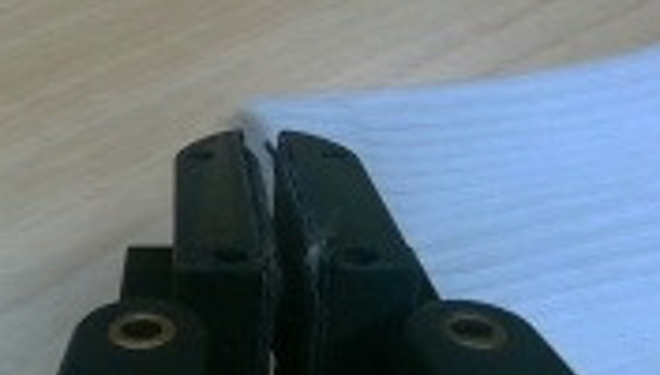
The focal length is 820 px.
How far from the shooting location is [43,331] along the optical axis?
0.435 ft

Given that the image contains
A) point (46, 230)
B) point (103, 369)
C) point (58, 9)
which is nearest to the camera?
point (103, 369)

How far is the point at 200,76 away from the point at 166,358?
0.102 m

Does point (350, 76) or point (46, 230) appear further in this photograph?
point (350, 76)

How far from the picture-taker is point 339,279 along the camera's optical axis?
8.1cm

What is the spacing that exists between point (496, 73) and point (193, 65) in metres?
0.062

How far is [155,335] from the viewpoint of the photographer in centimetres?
7.5

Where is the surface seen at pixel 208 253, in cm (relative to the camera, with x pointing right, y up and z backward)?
(-1.3, -0.7, -8.2)

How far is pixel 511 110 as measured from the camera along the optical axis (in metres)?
0.166

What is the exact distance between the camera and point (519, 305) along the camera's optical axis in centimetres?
14.7

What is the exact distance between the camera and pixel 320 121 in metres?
0.157

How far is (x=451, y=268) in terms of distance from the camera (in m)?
0.147

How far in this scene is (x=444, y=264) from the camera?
0.147m

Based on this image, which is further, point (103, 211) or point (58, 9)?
point (58, 9)

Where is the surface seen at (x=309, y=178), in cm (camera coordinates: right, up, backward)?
(-0.3, 0.1, -9.8)

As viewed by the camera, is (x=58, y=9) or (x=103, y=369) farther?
(x=58, y=9)

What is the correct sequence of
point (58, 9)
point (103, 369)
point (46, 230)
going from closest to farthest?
point (103, 369) < point (46, 230) < point (58, 9)

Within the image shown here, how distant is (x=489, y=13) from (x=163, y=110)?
73 millimetres

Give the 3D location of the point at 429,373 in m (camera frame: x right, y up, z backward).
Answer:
(0.008, -0.016, -0.072)

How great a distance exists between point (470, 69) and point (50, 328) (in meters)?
0.098

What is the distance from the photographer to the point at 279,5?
0.576 feet

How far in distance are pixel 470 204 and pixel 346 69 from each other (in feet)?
0.123
